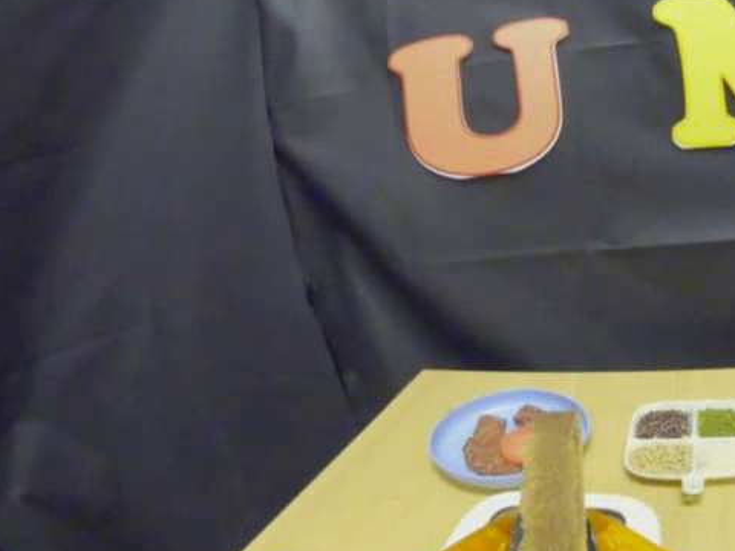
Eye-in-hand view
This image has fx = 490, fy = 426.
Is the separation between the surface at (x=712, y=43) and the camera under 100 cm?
Yes
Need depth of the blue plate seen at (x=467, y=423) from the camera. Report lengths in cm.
The blue plate seen at (x=467, y=423) sits about 62.3 cm away.
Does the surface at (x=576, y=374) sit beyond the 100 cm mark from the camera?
No
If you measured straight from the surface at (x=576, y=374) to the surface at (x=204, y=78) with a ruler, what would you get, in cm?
Around 88.3 cm, point to point.
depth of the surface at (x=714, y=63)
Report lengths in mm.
About 569 mm from the camera.
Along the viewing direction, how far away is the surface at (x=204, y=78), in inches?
Estimated at 31.5 in.
